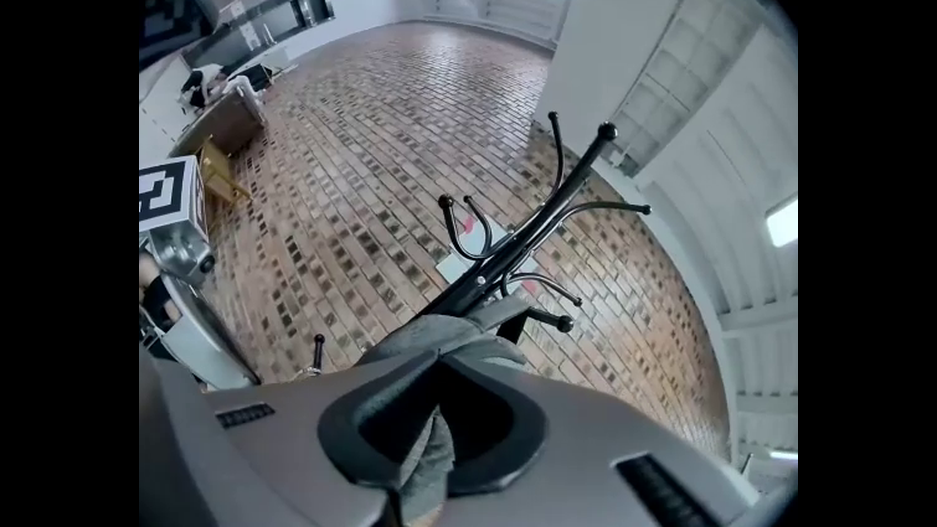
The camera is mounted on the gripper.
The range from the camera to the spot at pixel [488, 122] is 97.0 cm.
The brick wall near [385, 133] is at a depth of 85.1 cm.
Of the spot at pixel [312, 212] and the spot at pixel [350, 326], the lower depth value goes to the spot at pixel [350, 326].
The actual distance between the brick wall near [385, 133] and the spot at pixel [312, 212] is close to 59.3 cm.
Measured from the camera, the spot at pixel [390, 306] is 61.5 cm away.
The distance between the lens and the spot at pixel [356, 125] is 85.2 cm.
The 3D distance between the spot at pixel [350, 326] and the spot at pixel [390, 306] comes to 16.7 cm.
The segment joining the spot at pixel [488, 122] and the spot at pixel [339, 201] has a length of 94.9 cm.
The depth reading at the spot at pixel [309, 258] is 61.1 cm.
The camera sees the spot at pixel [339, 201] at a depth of 69.8 cm.
